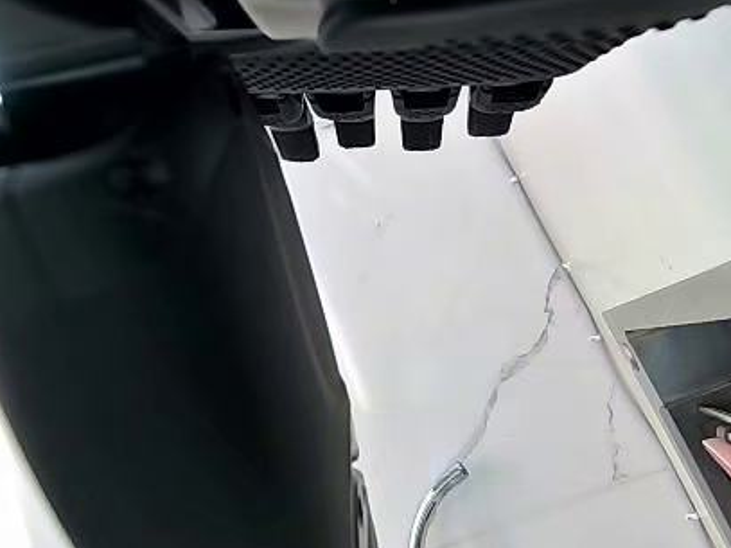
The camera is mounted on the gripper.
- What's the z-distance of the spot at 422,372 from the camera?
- Around 689 mm.
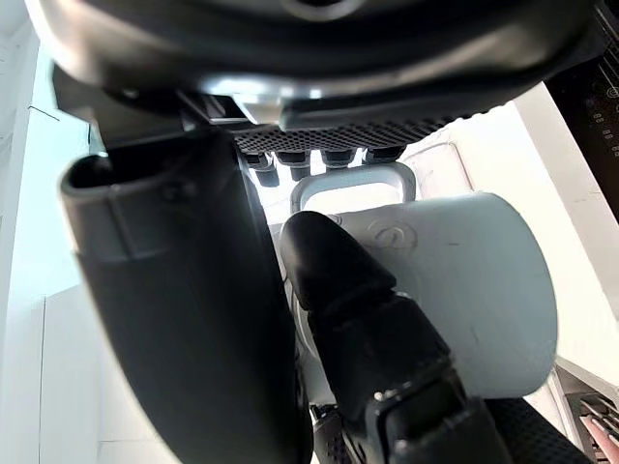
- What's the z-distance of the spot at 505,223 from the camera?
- Around 92 mm.
